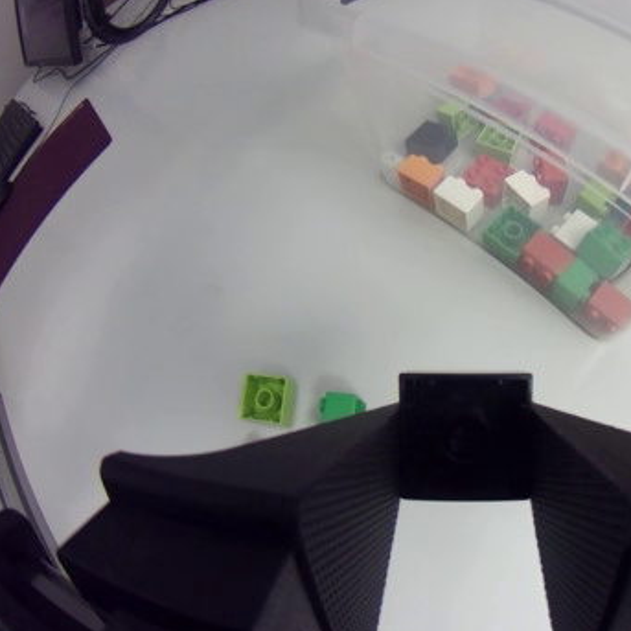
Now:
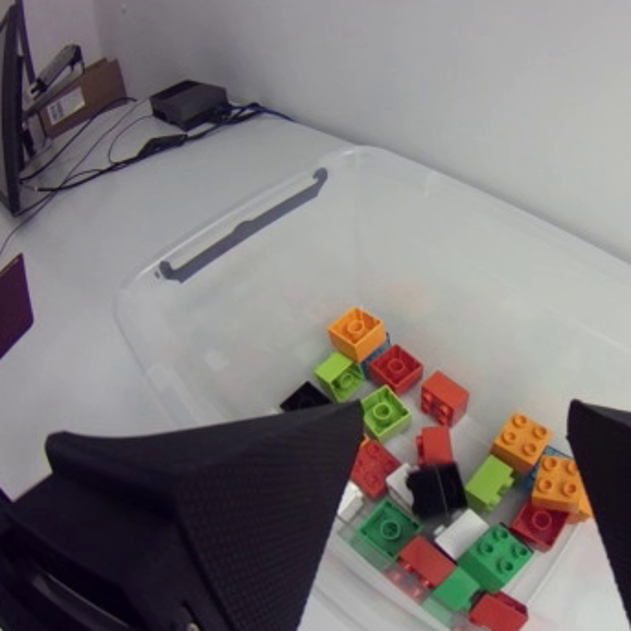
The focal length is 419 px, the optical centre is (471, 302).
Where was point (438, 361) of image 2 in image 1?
[546, 107]
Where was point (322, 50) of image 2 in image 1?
out of view
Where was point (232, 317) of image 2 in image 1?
[379, 45]
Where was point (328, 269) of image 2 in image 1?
[456, 22]
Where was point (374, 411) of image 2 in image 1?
[493, 137]
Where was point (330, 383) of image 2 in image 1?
[451, 117]
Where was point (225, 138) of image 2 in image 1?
out of view
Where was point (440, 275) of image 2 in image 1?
[559, 24]
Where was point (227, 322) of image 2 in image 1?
[374, 48]
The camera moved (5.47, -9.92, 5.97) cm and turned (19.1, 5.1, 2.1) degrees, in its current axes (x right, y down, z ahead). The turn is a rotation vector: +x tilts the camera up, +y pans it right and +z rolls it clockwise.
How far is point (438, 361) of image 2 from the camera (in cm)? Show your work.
Same point in image 1: (546, 107)
Lens distortion: too large to triangulate
Estimated depth ≈ 31.4 cm
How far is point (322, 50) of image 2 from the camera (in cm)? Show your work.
Same point in image 1: out of view, so can't triangulate
Estimated depth ≈ 55.5 cm
